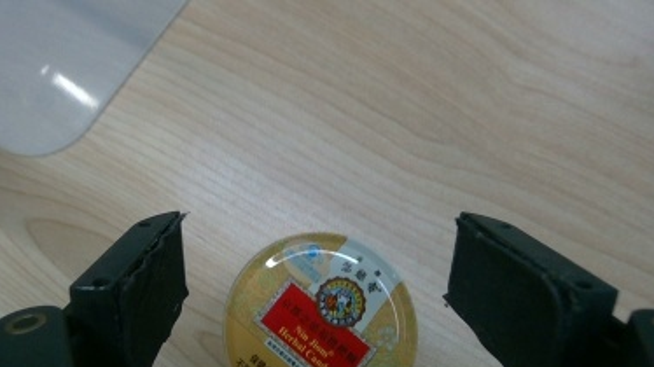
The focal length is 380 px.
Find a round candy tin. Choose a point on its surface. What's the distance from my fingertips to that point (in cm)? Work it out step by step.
Where the fingertips would meet: at (314, 231), depth: about 11.2 cm
Round candy tin: at (319, 332), depth: about 12.7 cm
Forward = object depth - fingertip depth = 12.7 - 11.2 = 1.5 cm
Right of the fingertips: about 0.3 cm
Down from the fingertips: about 3.5 cm
Distance = sqrt(forward^2 + right^2 + down^2) = sqrt(1.5^2 + 0.3^2 + 3.5^2) = 3.8 cm
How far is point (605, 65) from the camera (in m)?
0.19
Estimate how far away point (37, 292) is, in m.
0.16
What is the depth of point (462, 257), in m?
0.09
